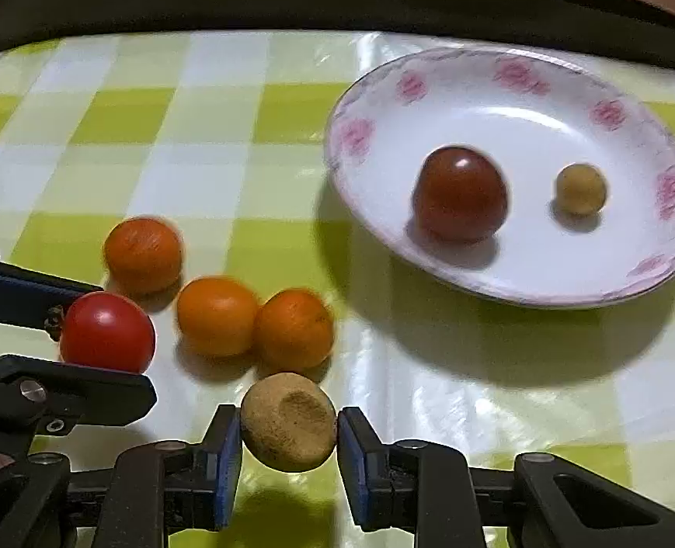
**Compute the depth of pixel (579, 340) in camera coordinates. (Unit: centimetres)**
around 22.4 centimetres

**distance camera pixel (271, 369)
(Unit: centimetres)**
around 21.9 centimetres

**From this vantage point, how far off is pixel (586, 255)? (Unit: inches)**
around 9.5 inches

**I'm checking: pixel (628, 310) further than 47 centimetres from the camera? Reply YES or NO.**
NO

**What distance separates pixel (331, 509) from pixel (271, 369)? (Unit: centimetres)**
around 6.1 centimetres

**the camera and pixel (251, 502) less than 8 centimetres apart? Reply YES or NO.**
NO

